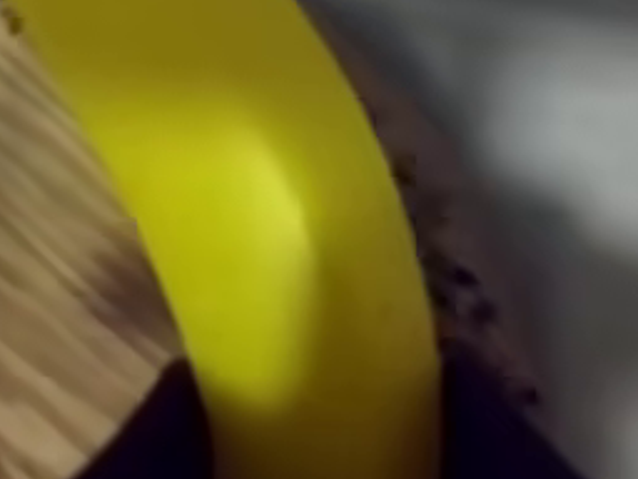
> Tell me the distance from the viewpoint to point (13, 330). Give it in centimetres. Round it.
27 cm.
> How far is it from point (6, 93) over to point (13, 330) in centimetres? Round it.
7 cm.
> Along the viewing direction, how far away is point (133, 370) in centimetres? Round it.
26 cm.
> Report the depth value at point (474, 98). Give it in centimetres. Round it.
24 cm.
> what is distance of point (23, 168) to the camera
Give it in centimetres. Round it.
26 cm.
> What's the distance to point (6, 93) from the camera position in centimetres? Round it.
26 cm.
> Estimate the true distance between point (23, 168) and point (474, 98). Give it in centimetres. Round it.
12 cm.
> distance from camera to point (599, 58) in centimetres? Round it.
24 cm.
